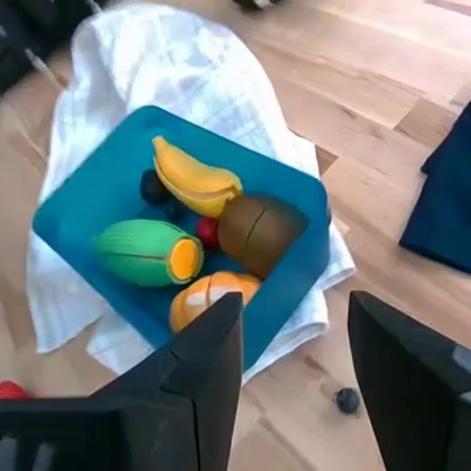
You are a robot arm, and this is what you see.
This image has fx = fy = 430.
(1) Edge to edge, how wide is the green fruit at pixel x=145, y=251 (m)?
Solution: 0.047 metres.
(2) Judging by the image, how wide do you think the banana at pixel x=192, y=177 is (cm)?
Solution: 3.3 centimetres.
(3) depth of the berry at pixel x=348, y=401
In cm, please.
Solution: 25.3 centimetres.
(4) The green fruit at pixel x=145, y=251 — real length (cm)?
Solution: 7.4 centimetres.
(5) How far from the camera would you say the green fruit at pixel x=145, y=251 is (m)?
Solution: 0.282 metres.
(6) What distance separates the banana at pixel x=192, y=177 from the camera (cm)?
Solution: 31.5 centimetres.
